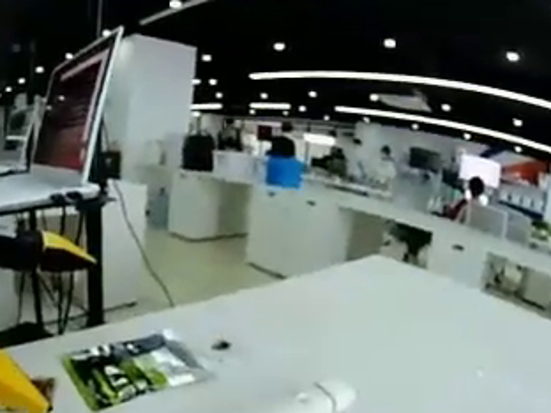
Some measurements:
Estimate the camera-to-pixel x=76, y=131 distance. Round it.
0.5m or so.

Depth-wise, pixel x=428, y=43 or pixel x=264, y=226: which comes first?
The nearer one is pixel x=264, y=226.

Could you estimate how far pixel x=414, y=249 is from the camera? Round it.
I'd say 3.8m.

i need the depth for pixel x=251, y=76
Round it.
I'd estimate 5.6m.

